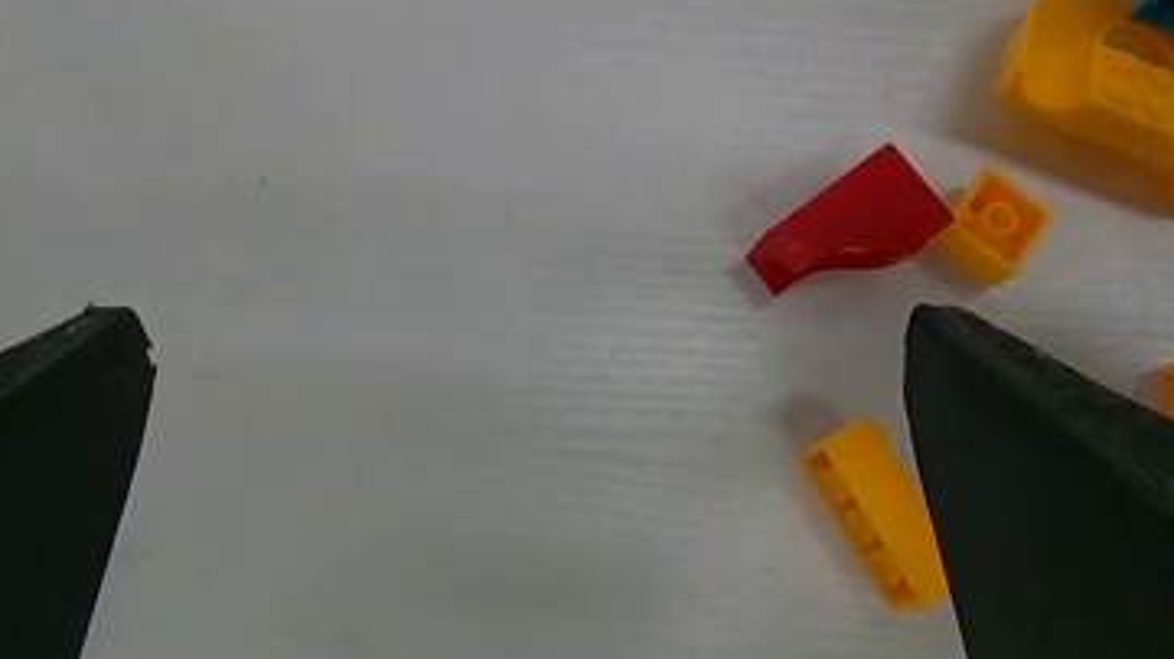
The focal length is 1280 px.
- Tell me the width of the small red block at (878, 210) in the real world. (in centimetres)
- 1.8 cm
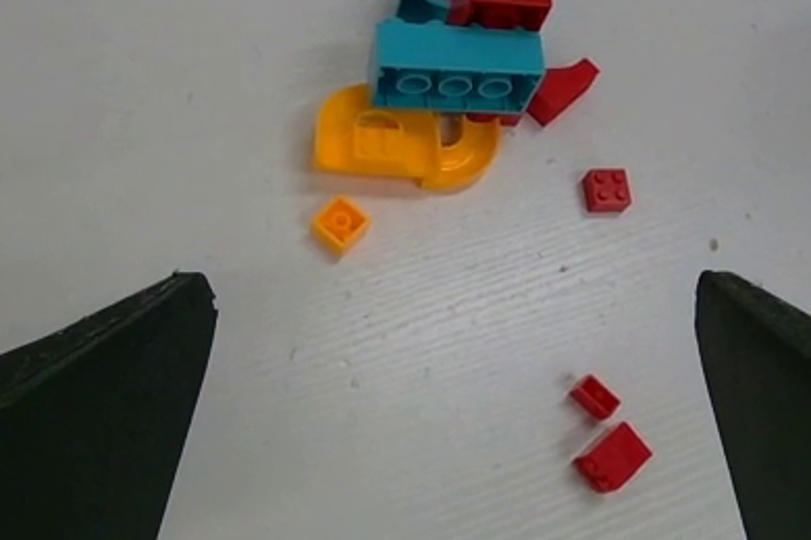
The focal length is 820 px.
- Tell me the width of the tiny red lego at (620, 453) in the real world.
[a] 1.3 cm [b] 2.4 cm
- b
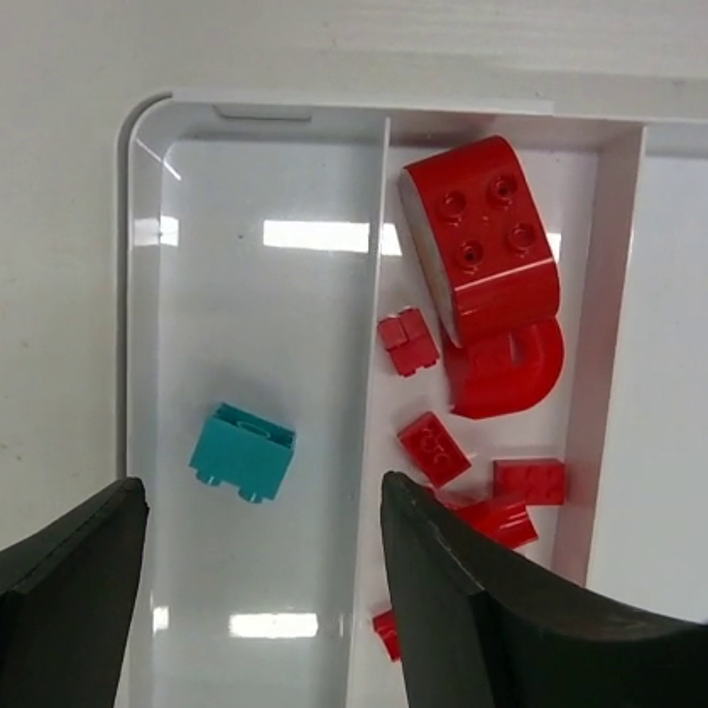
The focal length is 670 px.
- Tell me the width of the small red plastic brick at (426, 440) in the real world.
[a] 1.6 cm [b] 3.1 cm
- a
